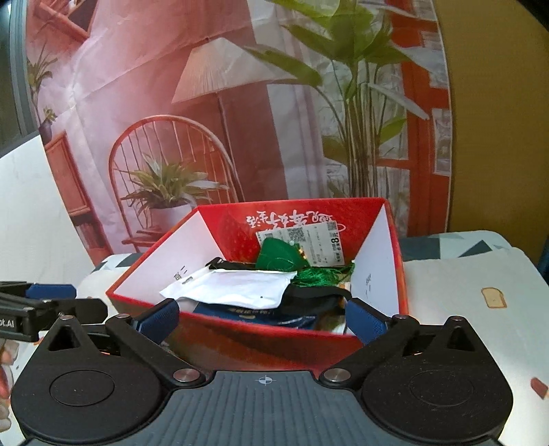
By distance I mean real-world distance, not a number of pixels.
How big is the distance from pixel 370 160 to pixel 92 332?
546mm

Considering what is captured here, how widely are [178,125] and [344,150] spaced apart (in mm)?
381

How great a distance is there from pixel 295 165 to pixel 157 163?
0.35m

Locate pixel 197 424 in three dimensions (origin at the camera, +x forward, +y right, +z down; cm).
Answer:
(3.9, -1.3, 3.6)

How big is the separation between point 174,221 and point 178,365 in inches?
26.70

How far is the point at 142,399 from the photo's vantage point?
4.2cm

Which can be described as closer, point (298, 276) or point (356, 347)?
point (356, 347)

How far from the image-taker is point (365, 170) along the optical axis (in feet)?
1.66

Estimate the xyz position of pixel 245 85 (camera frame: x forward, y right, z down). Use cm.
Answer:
(46.3, -3.7, -31.9)

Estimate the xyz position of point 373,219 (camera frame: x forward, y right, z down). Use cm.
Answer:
(33.2, 15.2, -2.8)

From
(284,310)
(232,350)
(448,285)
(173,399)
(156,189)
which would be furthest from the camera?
(156,189)

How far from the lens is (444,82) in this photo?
13.63 inches

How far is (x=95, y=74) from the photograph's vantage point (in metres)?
0.48

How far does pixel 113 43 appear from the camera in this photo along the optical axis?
0.43 metres

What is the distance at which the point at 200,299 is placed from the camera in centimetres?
28.8

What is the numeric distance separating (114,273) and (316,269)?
48.4 cm

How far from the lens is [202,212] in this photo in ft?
1.41

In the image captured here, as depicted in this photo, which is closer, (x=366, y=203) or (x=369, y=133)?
(x=366, y=203)

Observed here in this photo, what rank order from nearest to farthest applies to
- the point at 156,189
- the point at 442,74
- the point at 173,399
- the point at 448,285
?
the point at 173,399
the point at 448,285
the point at 442,74
the point at 156,189

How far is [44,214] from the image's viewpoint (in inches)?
32.51

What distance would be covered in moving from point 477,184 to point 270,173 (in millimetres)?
482

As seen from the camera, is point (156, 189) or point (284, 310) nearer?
point (284, 310)

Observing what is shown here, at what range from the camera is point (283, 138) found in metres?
0.51
